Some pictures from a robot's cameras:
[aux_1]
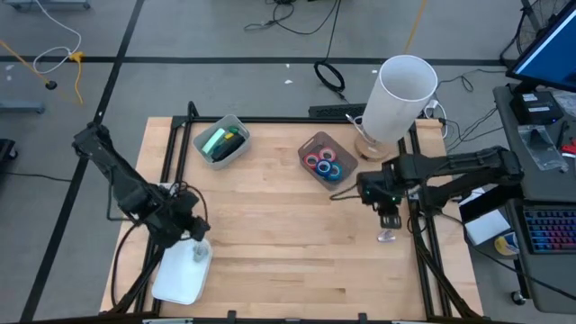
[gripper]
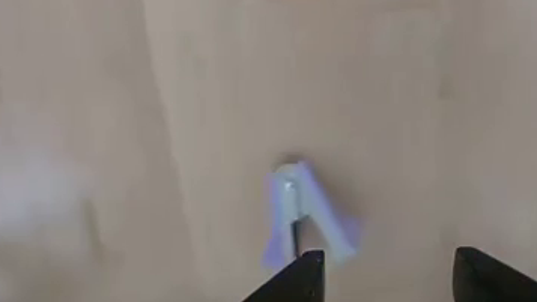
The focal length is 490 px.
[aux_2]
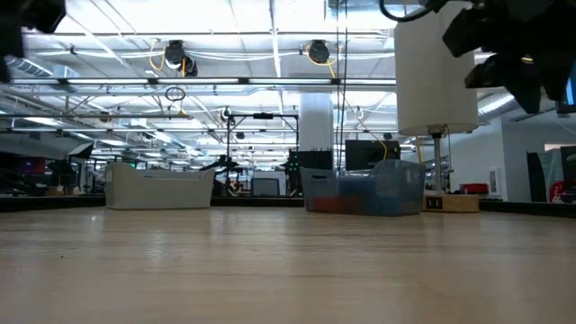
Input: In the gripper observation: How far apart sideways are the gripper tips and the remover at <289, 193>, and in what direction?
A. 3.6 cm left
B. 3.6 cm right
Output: A
